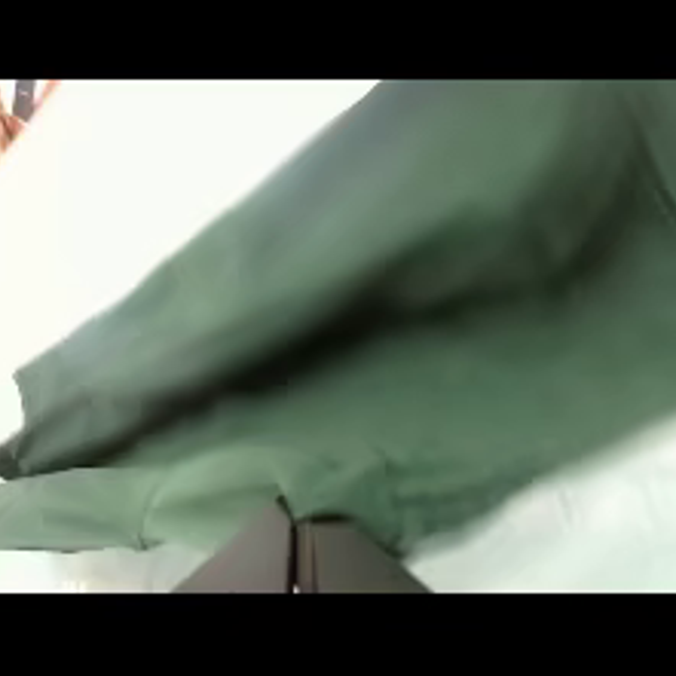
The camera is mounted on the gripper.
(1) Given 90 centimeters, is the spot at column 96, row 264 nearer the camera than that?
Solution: yep
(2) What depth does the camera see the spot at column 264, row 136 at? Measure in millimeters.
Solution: It's about 442 millimeters away.
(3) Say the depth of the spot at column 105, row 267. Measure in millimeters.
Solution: The spot at column 105, row 267 sits about 583 millimeters away.
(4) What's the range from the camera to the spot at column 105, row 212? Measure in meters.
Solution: I'd estimate 0.587 meters.
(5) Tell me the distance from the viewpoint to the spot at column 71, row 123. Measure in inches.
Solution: 25.2 inches from the camera.
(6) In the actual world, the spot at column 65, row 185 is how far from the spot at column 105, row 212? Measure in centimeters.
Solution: Roughly 8.8 centimeters in a straight line.
